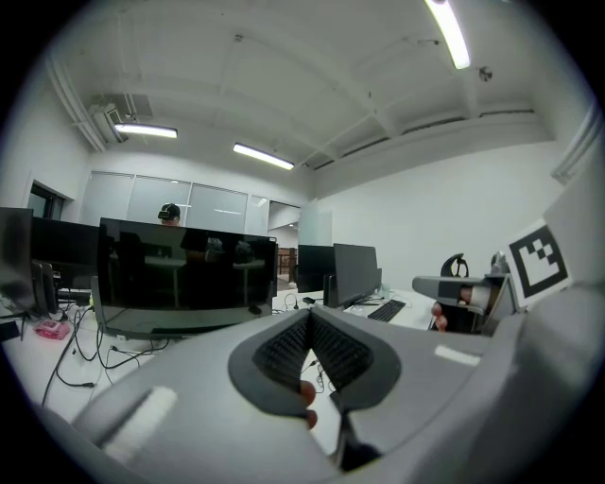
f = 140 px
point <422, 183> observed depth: 1.74 meters.
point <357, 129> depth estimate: 2.34 meters.
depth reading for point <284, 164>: 2.56 meters.
